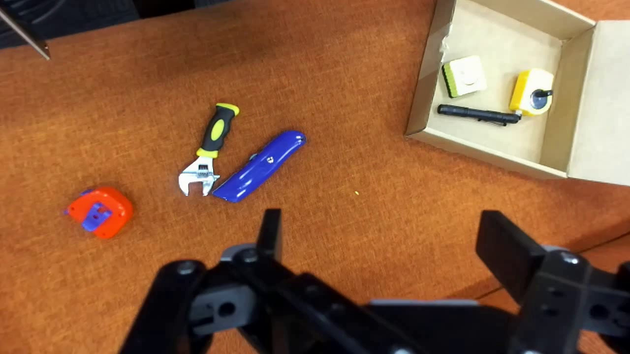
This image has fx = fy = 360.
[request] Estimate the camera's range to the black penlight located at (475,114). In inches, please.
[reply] 20.8
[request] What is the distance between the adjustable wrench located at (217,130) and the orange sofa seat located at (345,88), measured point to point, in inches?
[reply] 7.4
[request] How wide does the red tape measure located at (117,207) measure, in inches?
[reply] 2.2
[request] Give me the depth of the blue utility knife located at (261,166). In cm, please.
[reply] 45.4
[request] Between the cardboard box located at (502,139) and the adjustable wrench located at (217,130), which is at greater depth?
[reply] cardboard box
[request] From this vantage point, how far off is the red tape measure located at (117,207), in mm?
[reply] 405
